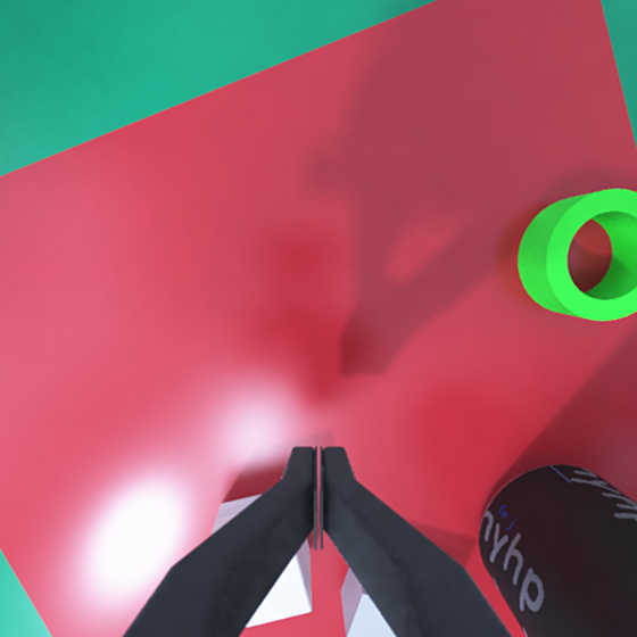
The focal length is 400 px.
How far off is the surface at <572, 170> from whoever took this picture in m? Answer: ~0.158 m
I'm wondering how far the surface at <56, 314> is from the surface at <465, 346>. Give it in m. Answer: ~0.166 m
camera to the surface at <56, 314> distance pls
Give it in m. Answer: ~0.158 m
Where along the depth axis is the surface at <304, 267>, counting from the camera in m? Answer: ~0.159 m
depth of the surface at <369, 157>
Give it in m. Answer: ~0.154 m
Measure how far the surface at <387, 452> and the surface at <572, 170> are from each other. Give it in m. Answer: ~0.137 m
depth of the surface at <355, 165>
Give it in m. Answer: ~0.154 m
